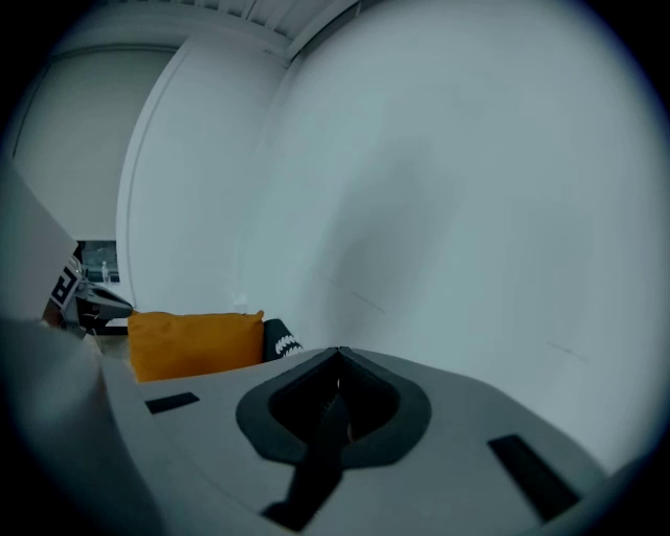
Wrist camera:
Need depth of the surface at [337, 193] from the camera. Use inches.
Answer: 17
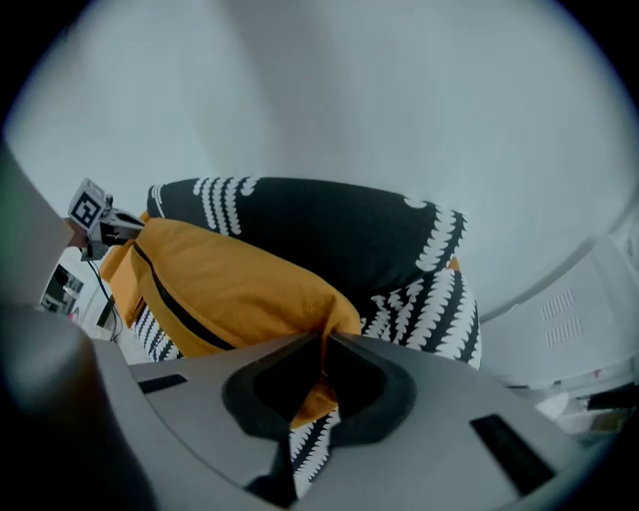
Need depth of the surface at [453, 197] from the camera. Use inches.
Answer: 9
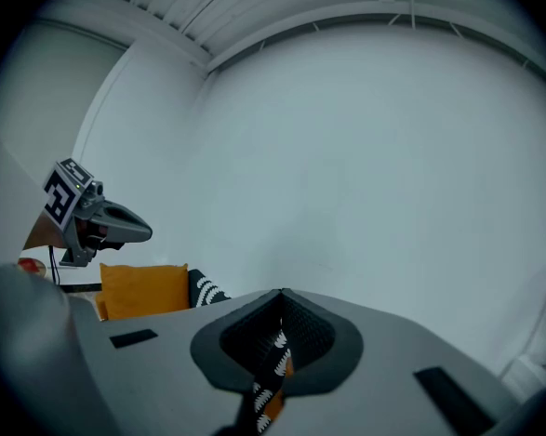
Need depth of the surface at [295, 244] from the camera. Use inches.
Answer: 21
